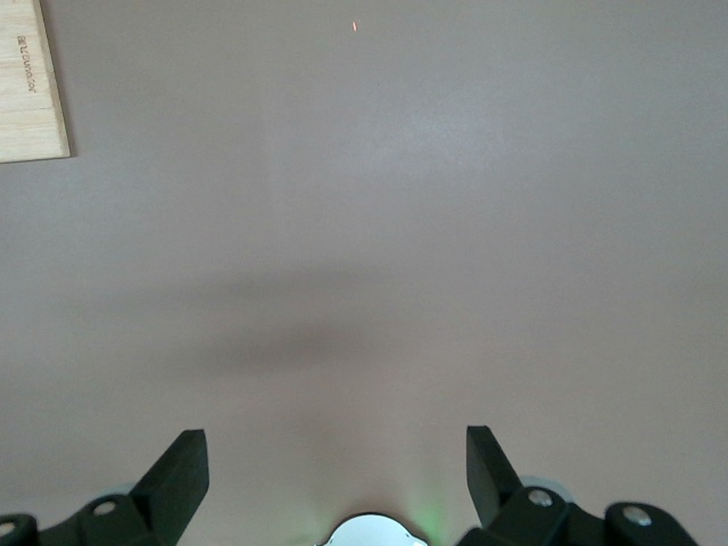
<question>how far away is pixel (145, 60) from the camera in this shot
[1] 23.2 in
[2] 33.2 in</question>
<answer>1</answer>
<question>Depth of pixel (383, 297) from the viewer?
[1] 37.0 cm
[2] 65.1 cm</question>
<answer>2</answer>
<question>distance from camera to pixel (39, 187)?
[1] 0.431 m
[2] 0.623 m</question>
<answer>2</answer>
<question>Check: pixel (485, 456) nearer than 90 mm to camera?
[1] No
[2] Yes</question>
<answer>1</answer>
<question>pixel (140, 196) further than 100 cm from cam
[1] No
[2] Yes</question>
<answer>1</answer>
